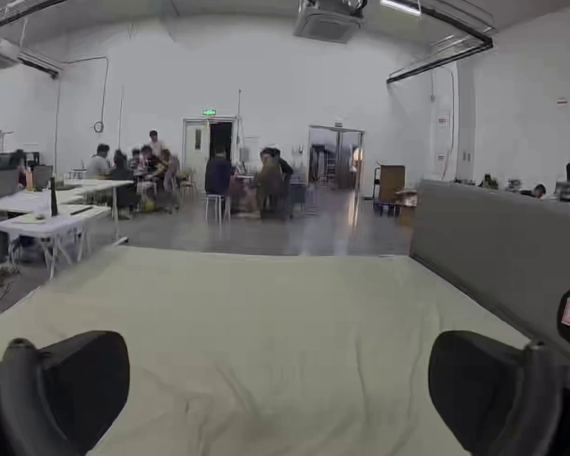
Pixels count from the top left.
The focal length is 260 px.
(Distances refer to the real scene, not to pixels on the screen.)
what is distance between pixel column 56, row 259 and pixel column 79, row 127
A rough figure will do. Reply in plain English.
My estimate is 7.4 meters.
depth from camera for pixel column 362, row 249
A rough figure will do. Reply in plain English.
Somewhere near 3.5 meters.
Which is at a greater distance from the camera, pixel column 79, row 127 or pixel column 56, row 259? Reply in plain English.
Pixel column 79, row 127.
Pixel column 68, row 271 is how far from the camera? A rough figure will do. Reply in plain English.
I'd say 1.0 meters.
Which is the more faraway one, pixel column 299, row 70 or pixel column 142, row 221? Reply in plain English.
My answer is pixel column 299, row 70.
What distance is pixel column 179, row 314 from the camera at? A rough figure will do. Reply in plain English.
Estimated at 0.9 meters.
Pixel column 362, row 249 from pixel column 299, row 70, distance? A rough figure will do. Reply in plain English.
approx 5.6 meters
